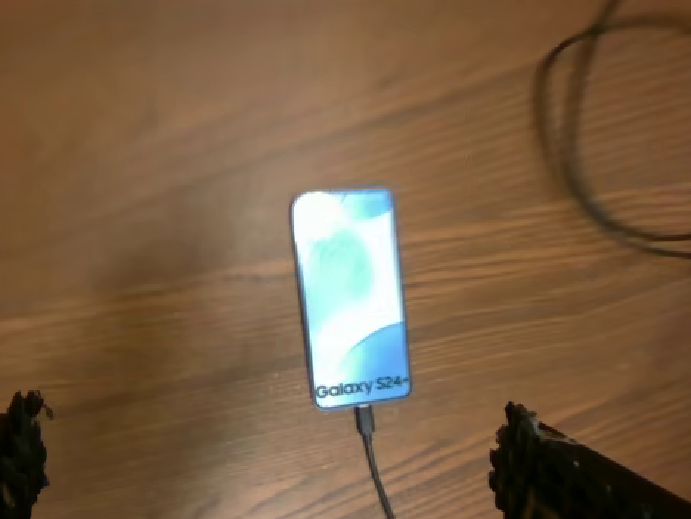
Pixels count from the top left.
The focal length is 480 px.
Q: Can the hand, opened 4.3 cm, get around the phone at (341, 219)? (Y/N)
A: N
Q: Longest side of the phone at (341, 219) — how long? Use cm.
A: Approx. 15.9 cm
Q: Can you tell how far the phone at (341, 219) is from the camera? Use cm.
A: Approx. 35.5 cm
